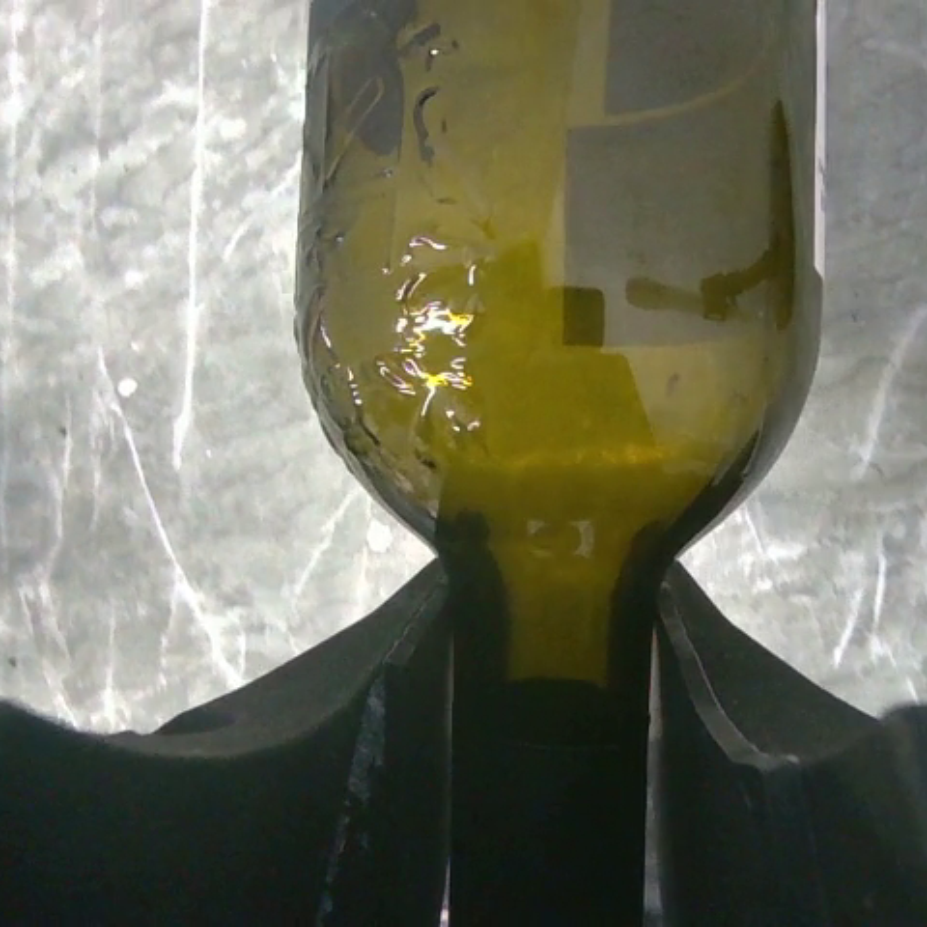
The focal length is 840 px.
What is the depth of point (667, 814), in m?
0.10
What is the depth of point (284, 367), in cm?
26.9
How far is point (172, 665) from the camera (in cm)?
31.5
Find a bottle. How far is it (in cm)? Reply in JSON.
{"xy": [561, 275], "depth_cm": 8.9}
